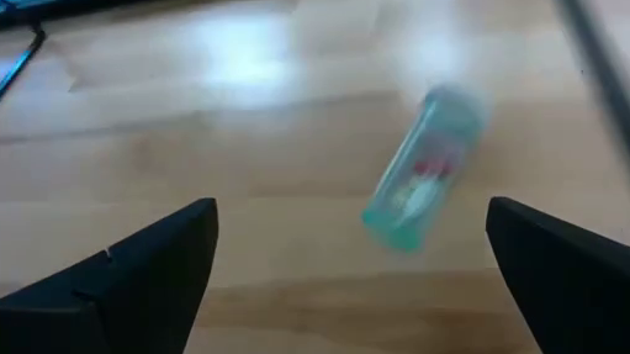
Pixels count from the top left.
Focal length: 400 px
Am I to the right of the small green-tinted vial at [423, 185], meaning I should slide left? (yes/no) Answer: No.
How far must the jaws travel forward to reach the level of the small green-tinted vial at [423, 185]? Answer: Still 4.4 cm.
